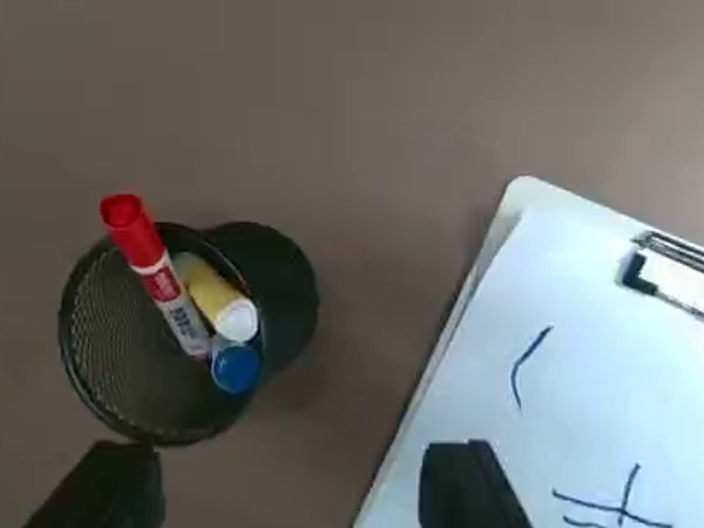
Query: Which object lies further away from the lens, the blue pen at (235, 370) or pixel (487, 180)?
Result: That would be pixel (487, 180).
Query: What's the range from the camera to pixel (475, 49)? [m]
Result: I'd say 0.321 m.
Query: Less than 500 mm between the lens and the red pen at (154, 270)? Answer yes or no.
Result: yes
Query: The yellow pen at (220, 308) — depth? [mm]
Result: Around 235 mm.
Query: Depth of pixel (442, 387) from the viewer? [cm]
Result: About 33.8 cm from the camera.
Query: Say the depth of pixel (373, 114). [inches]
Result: Its depth is about 13.1 in.
